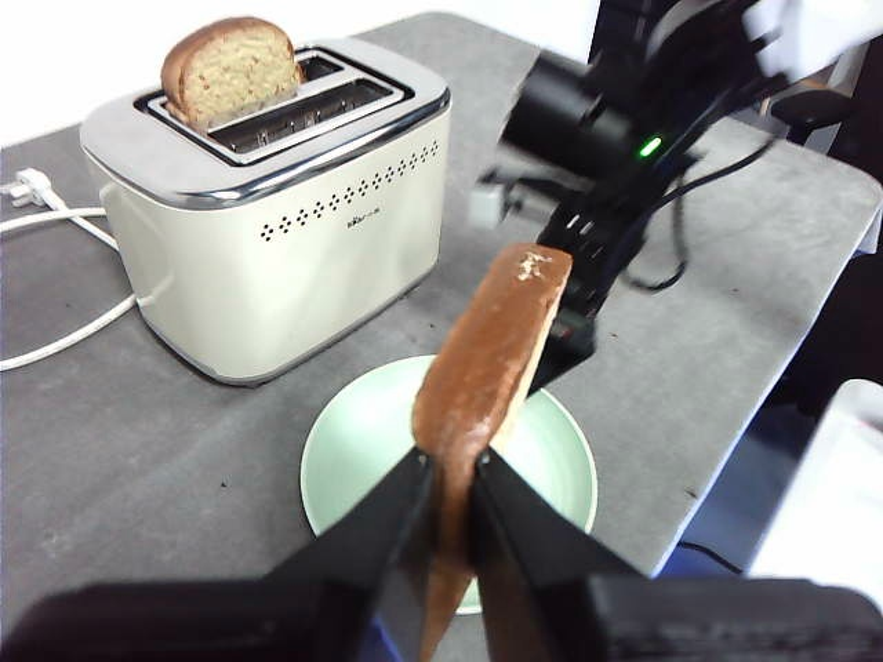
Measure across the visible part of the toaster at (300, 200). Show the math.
True size ≈ 25.2 cm
Endpoints: (124, 263), (446, 149)
Size in the image = √((446 − 124)² + (263 − 149)²) = 342 px
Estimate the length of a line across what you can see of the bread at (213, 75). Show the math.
True size ≈ 9.6 cm
Endpoints: (168, 94), (290, 44)
Size in the image = √((290 − 168)² + (94 − 44)²) = 132 px
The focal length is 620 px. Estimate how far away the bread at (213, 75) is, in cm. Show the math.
Depth = focal length × true size / size in the image = 620 × 9.6 / 132 = 45.1 cm
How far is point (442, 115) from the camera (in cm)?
46.9
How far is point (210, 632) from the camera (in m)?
0.052
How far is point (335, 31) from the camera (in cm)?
98.7
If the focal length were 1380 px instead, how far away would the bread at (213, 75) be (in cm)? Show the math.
Depth = focal length × true size / size in the image = 1380 × 9.6 / 132 = 100.4 cm
